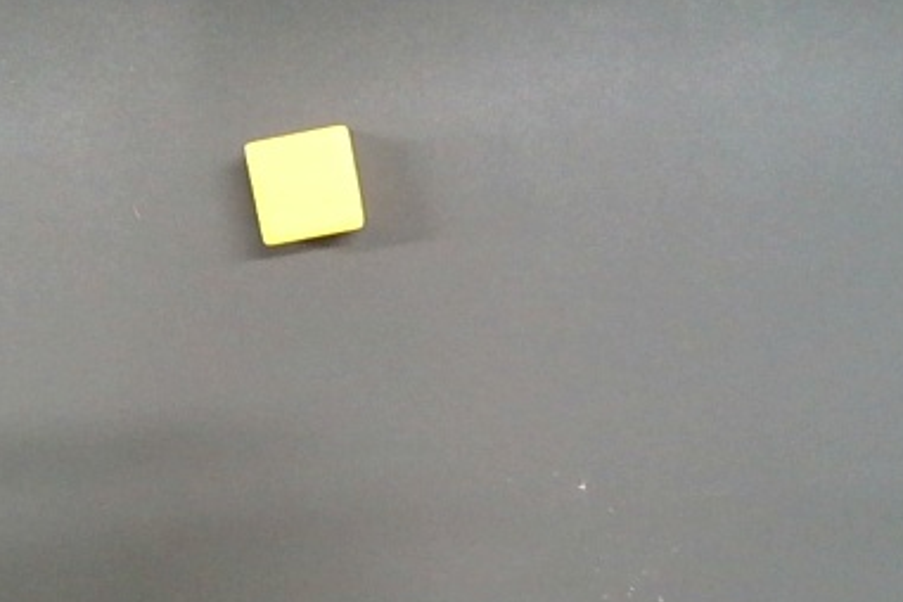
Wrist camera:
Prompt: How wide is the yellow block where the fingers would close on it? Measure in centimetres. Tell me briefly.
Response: Just about 4.9 cm.

